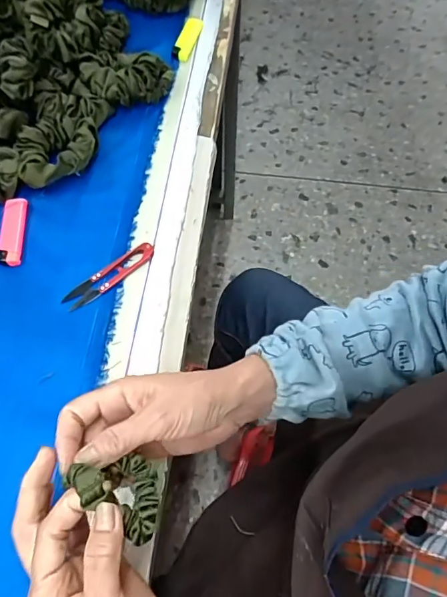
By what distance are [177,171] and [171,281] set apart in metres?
0.154

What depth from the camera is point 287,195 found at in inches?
61.25

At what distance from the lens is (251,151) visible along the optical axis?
64.96 inches

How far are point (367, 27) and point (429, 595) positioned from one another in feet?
8.166

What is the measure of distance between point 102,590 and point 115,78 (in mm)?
532

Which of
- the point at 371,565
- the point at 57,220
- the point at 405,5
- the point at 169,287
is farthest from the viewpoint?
the point at 405,5

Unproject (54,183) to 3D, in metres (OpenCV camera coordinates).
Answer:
(-0.191, -0.129, 0.507)

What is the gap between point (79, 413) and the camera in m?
0.307

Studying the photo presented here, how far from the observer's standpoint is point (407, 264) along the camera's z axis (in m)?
1.431

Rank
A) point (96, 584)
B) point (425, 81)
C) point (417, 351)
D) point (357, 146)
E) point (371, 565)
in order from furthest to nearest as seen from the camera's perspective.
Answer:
point (425, 81) > point (357, 146) > point (417, 351) > point (371, 565) > point (96, 584)

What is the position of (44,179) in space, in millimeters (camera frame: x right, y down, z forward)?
(-194, -128, 486)

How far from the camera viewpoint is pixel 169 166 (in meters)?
0.525

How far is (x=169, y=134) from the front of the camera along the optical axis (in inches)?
21.59

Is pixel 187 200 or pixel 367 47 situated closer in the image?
pixel 187 200

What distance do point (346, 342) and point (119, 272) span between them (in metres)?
0.231

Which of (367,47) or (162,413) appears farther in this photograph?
(367,47)

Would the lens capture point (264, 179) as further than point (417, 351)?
Yes

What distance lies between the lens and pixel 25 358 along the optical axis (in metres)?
0.415

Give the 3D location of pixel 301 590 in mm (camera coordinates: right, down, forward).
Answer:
(45, 166, 255)

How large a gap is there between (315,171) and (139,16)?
1072 millimetres

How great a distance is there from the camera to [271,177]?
1.591m

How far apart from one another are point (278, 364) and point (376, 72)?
2044mm

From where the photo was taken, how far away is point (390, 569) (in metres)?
0.242
